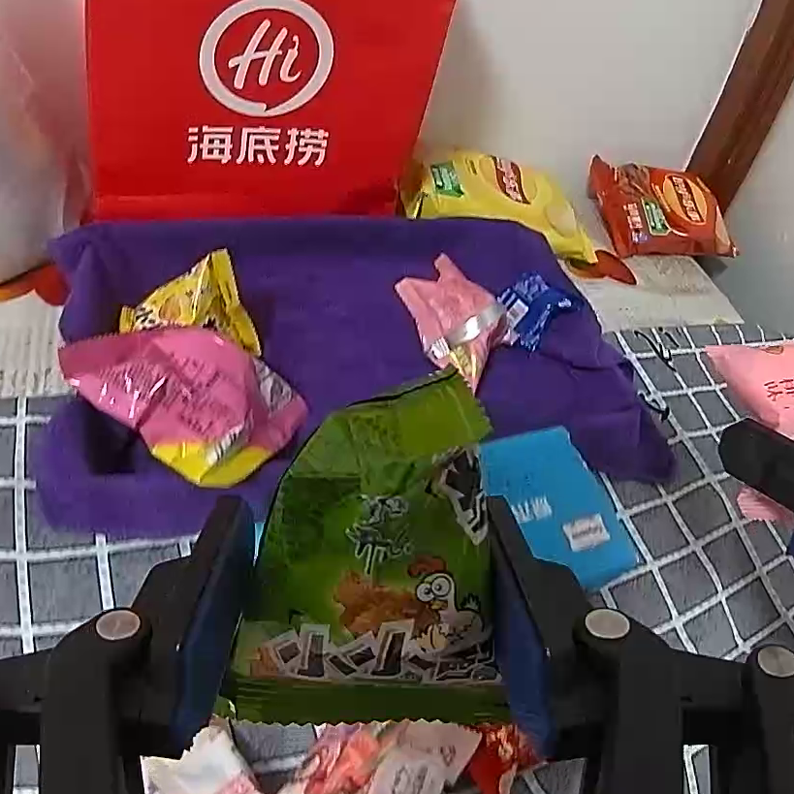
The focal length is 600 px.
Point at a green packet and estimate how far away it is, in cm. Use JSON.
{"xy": [372, 602], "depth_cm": 9.3}
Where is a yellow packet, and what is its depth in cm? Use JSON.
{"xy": [195, 301], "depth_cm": 31.8}
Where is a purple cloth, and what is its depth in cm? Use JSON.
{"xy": [334, 327], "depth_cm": 39.7}
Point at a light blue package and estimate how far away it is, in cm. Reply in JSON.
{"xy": [561, 506], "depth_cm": 26.4}
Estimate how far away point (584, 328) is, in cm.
39.5
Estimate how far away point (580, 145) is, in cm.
59.6
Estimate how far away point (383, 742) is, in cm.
20.8
